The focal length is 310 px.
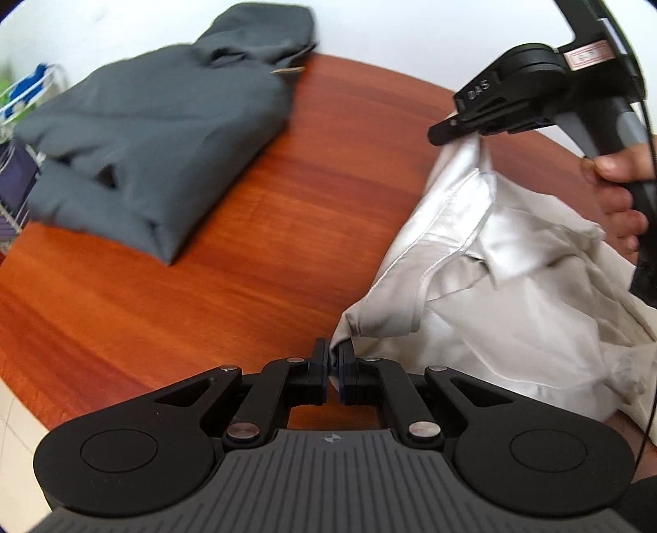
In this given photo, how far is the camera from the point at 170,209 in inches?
7.44

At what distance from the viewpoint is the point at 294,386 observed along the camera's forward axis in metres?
0.097

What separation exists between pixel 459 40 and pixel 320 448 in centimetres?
60.4

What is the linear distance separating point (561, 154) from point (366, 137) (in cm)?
44.8

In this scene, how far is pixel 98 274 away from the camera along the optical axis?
0.712 feet

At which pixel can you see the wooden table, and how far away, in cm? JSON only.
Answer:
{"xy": [288, 205], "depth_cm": 28.4}

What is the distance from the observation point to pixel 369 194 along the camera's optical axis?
307mm

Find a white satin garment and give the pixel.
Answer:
(493,287)

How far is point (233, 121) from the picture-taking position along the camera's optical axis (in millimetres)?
232

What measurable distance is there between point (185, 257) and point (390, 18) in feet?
1.675

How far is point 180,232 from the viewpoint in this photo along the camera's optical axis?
20.5cm

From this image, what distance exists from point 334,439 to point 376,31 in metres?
0.596

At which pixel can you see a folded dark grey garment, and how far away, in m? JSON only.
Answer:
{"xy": [144, 156], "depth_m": 0.183}

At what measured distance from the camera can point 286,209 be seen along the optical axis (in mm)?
282

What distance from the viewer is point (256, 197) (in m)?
0.283

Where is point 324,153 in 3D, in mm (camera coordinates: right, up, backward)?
(-12, 137, -332)

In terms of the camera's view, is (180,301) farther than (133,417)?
Yes

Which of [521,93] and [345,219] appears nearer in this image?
[521,93]

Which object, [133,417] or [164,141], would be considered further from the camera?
[164,141]

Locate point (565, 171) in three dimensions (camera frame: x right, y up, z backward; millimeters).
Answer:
(438, 195, -443)
